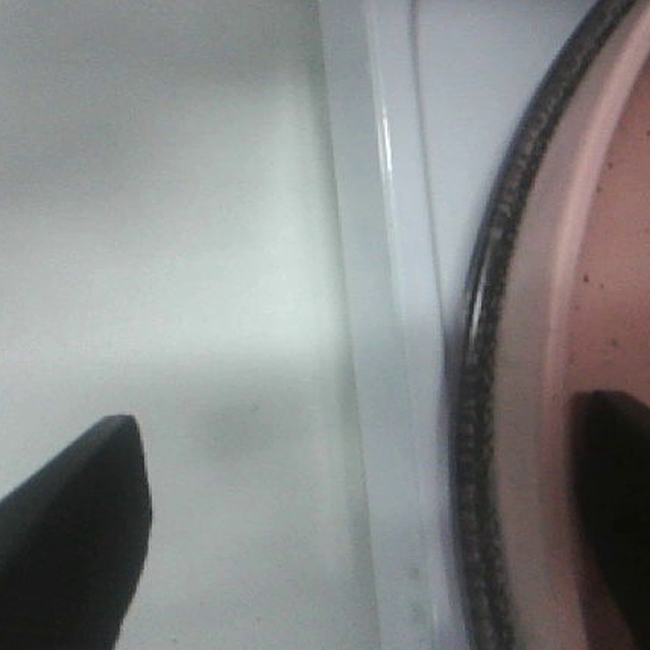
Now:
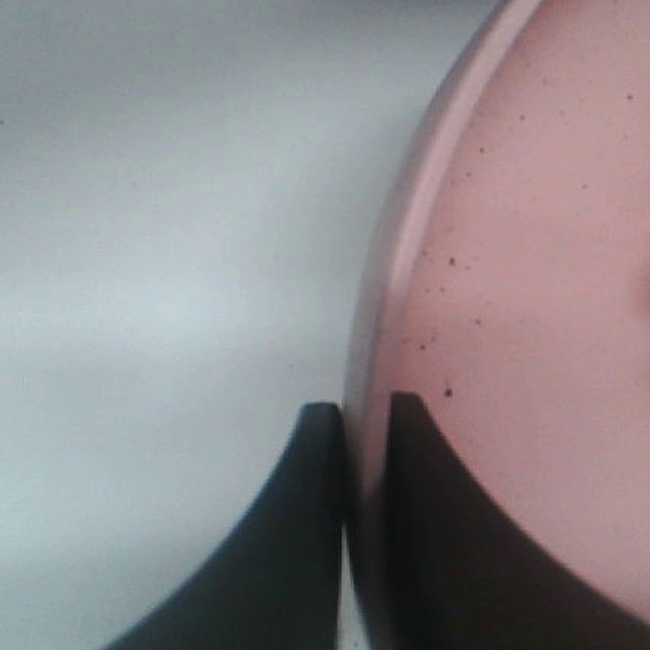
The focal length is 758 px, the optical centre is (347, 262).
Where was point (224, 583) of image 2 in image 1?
on the gripper
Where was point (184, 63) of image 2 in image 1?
out of view
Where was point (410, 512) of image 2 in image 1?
on the gripper
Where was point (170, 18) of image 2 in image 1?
out of view
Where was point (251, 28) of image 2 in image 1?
out of view
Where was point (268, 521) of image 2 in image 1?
on the gripper
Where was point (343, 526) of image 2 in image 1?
on the gripper
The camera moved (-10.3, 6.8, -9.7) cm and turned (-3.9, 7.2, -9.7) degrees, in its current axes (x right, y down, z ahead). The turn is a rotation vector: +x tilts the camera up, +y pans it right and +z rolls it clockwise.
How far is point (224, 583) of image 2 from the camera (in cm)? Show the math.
In image 1: it moves with the camera, so can't triangulate
Depth by eye: about 7.2 cm
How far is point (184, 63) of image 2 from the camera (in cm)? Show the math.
In image 1: out of view, so can't triangulate
Depth by eye: about 22.0 cm
